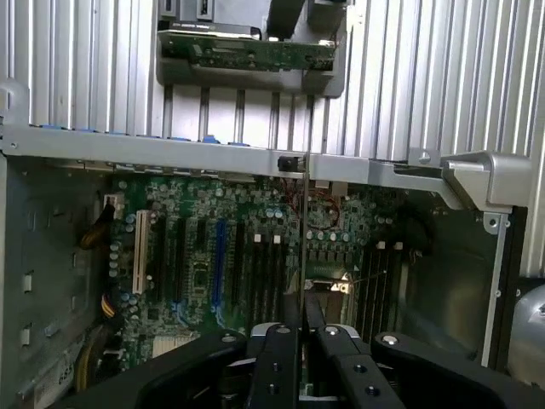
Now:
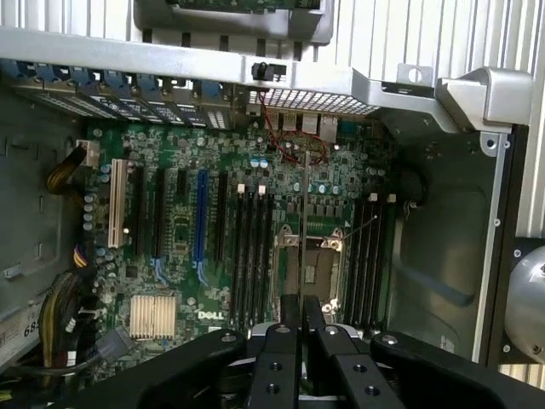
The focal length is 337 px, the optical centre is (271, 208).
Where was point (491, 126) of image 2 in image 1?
[494, 207]
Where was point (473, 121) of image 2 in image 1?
[476, 203]
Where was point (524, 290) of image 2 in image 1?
[524, 328]
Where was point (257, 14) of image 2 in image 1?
[273, 72]
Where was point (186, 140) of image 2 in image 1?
[205, 191]
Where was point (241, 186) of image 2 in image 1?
[258, 236]
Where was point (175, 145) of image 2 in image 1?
[195, 195]
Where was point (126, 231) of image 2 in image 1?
[149, 277]
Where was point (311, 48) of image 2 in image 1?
[322, 100]
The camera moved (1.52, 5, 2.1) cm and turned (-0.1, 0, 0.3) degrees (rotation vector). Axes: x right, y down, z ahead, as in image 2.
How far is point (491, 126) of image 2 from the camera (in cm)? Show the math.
In image 1: (494, 207)
Lens distortion: small
Without the rotation = (494, 207) rotated by (0.1, 0, -0.3) degrees = (494, 205)
Parallax in y = 205 - 126 = 79 px
Pixels from centre = 205 - 208 = -3 px
Depth = (focal length * move down - pixels from centre * move ahead) / parallax = (337 * 5 - (-3) * 2.1) / 79 = (1685 - (-6.3)) / 79 = 1691.3 / 79 = 21.4 cm
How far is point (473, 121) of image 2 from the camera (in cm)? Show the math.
In image 1: (476, 203)
Lens distortion: small
Without the rotation = (476, 203) rotated by (0.1, 0, -0.3) degrees = (476, 201)
Parallax in y = 201 - 121 = 80 px
Pixels from centre = 201 - 208 = -7 px
Depth = (focal length * move down - pixels from centre * move ahead) / parallax = (337 * 5 - (-7) * 2.1) / 80 = (1685 - (-14.7)) / 80 = 1699.7 / 80 = 21.2 cm
